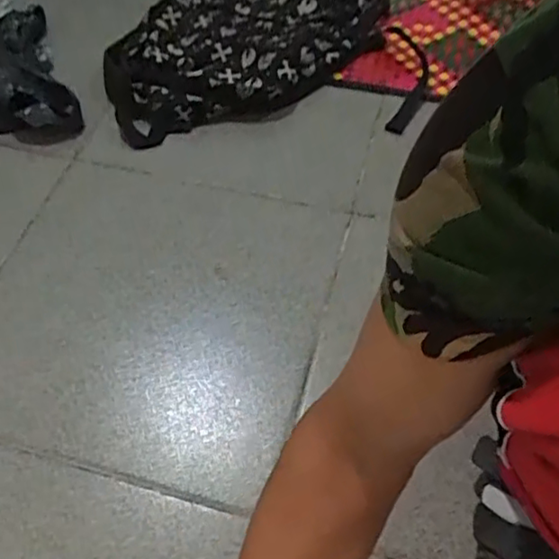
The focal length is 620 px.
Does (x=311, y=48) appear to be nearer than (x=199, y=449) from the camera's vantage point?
No

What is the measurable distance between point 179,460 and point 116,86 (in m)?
0.49

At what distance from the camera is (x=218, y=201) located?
78.4 centimetres

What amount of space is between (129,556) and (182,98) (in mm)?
566

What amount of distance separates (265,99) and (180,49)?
0.17 metres

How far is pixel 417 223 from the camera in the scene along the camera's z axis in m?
0.28

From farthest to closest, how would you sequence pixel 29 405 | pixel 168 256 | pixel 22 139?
1. pixel 22 139
2. pixel 168 256
3. pixel 29 405

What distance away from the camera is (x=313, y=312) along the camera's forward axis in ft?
2.29

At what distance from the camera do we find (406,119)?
2.905 feet

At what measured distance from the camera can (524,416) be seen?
263 mm

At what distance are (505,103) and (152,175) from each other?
61.8 cm

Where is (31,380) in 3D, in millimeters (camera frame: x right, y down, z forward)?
(-265, 107, 656)

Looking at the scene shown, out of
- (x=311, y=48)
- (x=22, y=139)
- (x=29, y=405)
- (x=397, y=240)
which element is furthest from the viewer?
(x=311, y=48)

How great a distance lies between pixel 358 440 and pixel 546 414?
159 mm

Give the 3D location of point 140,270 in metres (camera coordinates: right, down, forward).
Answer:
(-0.163, -0.011, 0.730)

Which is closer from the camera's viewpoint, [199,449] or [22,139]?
[199,449]

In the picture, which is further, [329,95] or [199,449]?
[329,95]

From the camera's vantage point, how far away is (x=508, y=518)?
55.6 cm

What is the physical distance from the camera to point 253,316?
2.272 ft

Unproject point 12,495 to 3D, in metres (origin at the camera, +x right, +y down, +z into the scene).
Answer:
(-0.253, 0.204, 0.583)

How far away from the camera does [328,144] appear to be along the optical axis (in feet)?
2.80

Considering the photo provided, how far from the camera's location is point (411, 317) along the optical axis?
1.023 feet

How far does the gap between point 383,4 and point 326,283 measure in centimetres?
55.3
